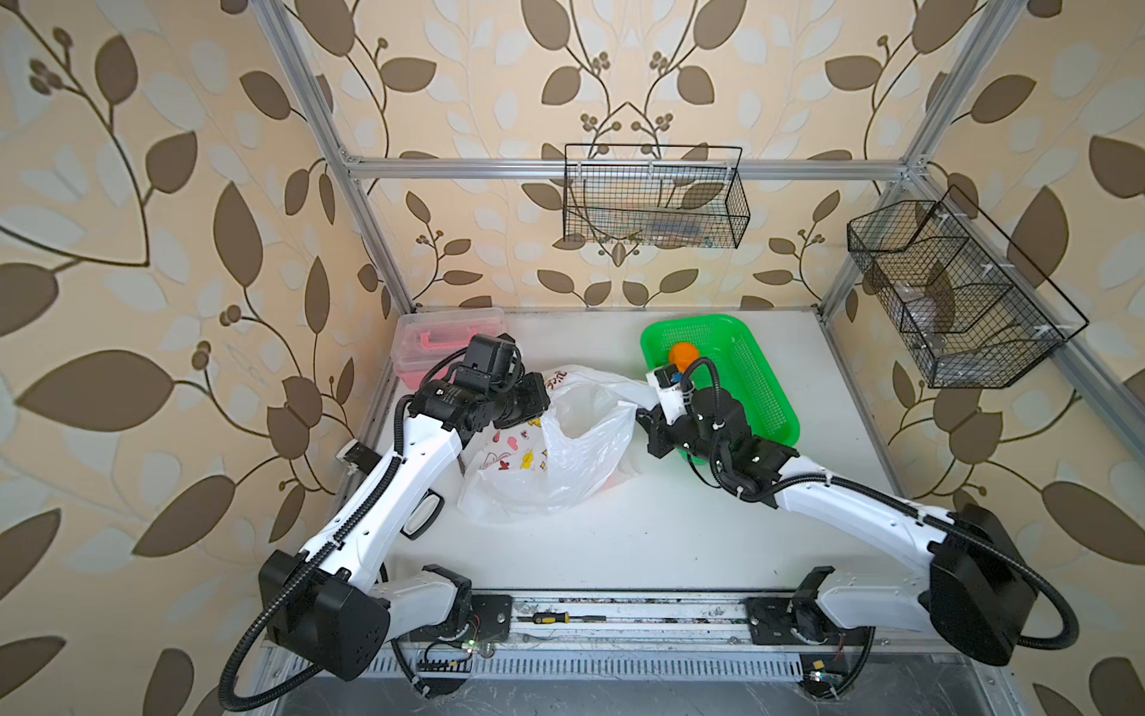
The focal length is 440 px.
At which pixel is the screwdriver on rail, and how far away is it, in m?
(542, 618), 0.745 m
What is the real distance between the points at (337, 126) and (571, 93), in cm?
48.5
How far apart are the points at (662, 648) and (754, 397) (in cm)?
54.7
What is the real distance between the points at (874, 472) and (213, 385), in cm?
121.6
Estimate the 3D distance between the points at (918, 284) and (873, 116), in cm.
34.6
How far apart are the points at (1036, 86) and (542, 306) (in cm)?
105.2
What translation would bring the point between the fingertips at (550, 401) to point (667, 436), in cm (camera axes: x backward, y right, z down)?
7.8, 19.6, 4.8
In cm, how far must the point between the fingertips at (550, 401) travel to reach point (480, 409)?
25.0
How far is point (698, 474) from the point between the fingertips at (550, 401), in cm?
28.0
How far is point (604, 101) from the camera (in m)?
0.855
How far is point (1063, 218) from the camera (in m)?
0.642
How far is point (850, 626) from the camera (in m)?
0.606
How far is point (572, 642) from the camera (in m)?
0.728
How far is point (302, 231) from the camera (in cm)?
84.9
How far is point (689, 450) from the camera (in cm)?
67.9
